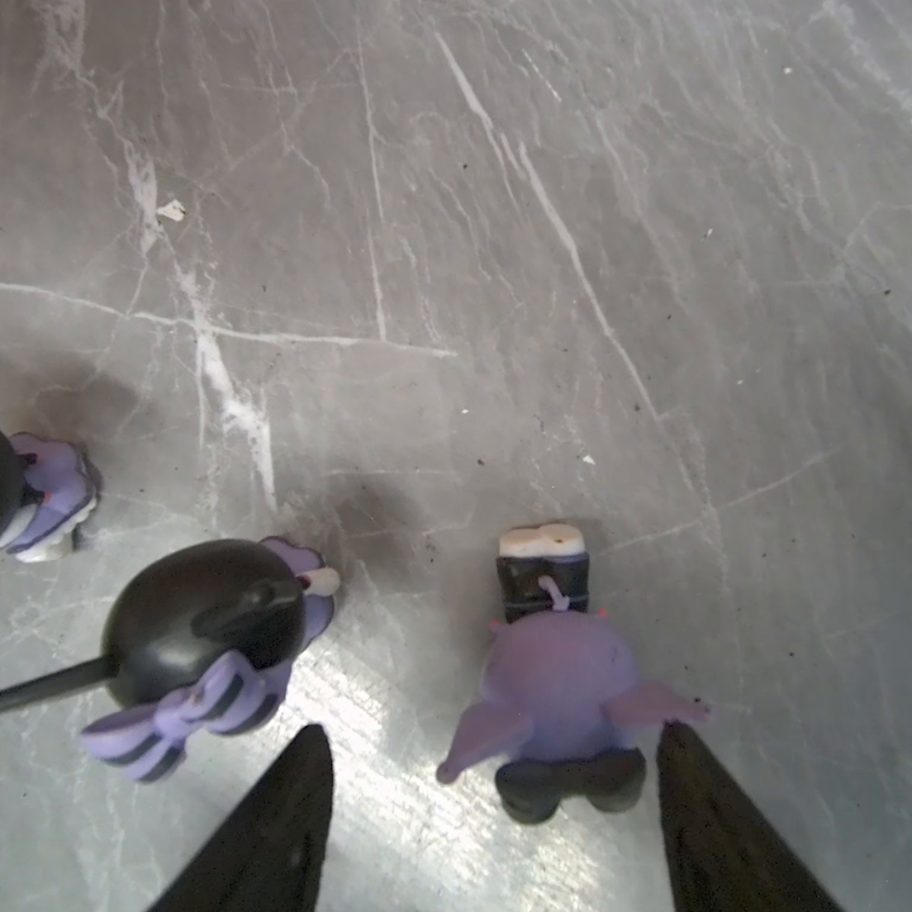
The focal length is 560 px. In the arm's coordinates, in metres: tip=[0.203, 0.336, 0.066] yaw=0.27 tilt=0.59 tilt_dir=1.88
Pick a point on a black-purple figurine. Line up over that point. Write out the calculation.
Black-purple figurine: pixel (558, 710)
Where the gripper would land: (499, 731)
Offset right in the image ≈ 0.011 m
Offset up in the image ≈ 0.002 m
Image right, in the arm's axes = (cos(yaw), sin(yaw)) = (cos(0.27), sin(0.27)) = (0.964, 0.267)
Image up, in the arm's axes = (-sin(yaw), cos(yaw)) = (-0.267, 0.964)
Move = offset right * image right + offset up * image up = 0.011 * (0.964, 0.267) + 0.002 * (-0.267, 0.964) = (0.010, 0.005) m
New position = tip + move = (0.203, 0.336) + (0.010, 0.005) = (0.213, 0.341) m
Distance to move = sqrt(0.010^2 + 0.005^2) = 0.011 m
Already lined up (within 0.02 m)? 0.011 < 0.02, so yes
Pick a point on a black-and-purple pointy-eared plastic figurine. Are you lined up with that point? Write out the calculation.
Black-and-purple pointy-eared plastic figurine: pixel (211, 624)
Where the gripper would land: (499, 731)
Offset right in the image ≈ -0.050 m
Offset up in the image ≈ 0.021 m
Image right, in the arm's axes = (cos(yaw), sin(yaw)) = (cos(0.27), sin(0.27)) = (0.964, 0.267)
Image up, in the arm's axes = (-sin(yaw), cos(yaw)) = (-0.267, 0.964)
Move = offset right * image right + offset up * image up = -0.050 * (0.964, 0.267) + 0.021 * (-0.267, 0.964) = (-0.054, 0.007) m
New position = tip + move = (0.203, 0.336) + (-0.054, 0.007) = (0.149, 0.343) m
Distance to move = sqrt((-0.054)^2 + 0.007^2) = 0.054 m
Lined up (within 0.02 m)? 0.054 >= 0.02, so no
